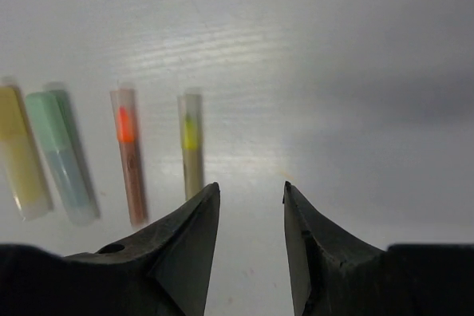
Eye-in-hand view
Which way must you shift to be aligned with the pen at (123, 98): left or right? Answer: left
Project the fingertip-to-pen at (123, 98) vector onto the approach axis: how long is it (m)? Answer: 0.096m
